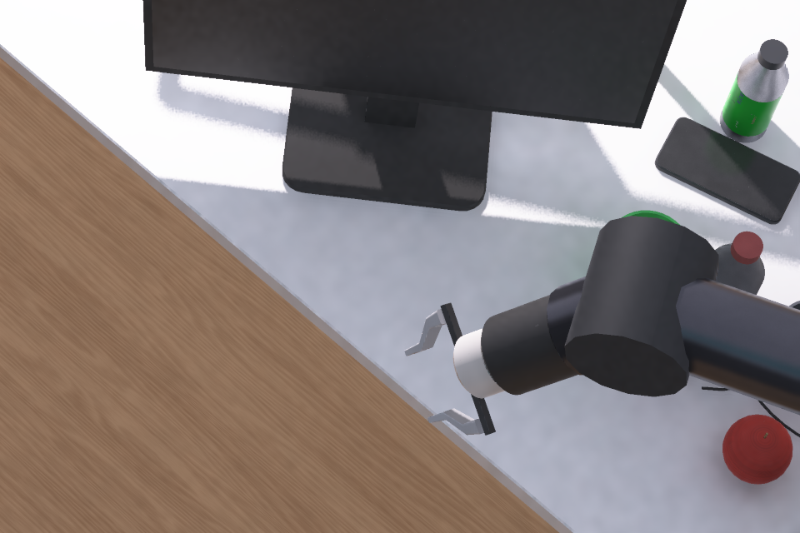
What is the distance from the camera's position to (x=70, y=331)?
3.170m

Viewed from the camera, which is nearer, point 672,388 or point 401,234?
point 672,388

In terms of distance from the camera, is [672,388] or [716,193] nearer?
[672,388]

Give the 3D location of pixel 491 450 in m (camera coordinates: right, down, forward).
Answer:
(0.093, 0.188, 2.340)

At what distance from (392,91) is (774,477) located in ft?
1.837

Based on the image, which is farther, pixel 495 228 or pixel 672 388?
pixel 495 228

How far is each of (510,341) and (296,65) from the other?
1.738 ft

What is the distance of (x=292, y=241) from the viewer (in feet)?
7.956

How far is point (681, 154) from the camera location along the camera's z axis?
250.0cm

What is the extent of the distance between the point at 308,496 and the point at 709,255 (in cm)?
127.6

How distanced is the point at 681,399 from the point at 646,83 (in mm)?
330

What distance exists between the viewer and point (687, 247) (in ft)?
6.240

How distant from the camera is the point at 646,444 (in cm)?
235.7

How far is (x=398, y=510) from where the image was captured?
3.095 m

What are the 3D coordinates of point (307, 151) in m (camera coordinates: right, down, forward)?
(-0.100, -0.123, 2.462)

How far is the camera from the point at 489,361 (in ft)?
6.483

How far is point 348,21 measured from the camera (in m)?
2.285
